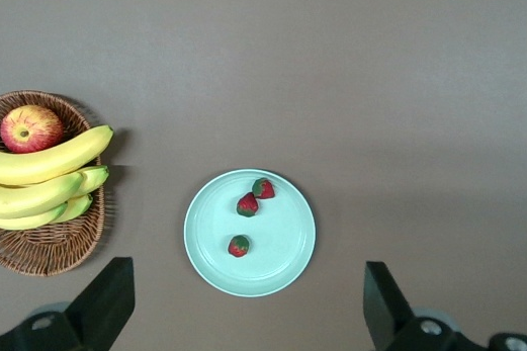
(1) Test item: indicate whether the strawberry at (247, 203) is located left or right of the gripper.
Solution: Left.
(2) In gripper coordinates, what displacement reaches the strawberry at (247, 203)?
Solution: Left: 1.2 inches, down: 3.0 inches, forward: 16.1 inches.
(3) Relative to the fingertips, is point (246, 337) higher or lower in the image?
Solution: Lower.
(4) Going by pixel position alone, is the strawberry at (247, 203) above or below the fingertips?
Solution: Above.
